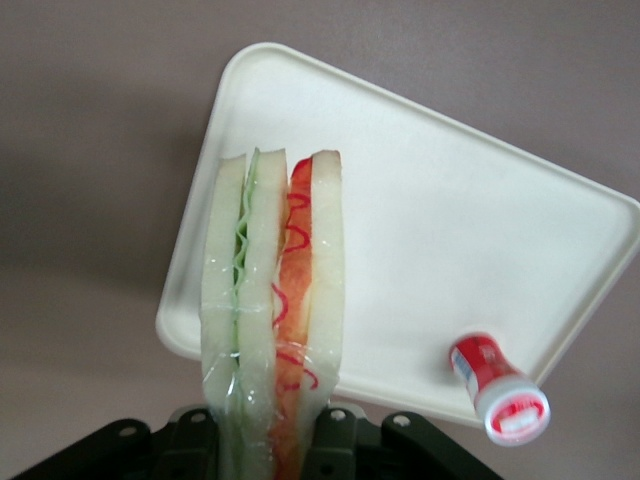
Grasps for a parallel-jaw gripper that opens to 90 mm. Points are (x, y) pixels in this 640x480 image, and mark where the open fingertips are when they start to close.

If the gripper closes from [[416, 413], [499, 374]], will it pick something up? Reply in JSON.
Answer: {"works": false, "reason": "finger_hits_object"}

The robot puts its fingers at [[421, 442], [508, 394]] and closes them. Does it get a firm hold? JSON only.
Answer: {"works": false, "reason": "finger_hits_object"}

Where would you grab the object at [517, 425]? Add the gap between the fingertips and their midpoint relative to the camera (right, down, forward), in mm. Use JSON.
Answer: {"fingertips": [[461, 414], [539, 369]], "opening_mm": 77, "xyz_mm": [154, 128, 336]}

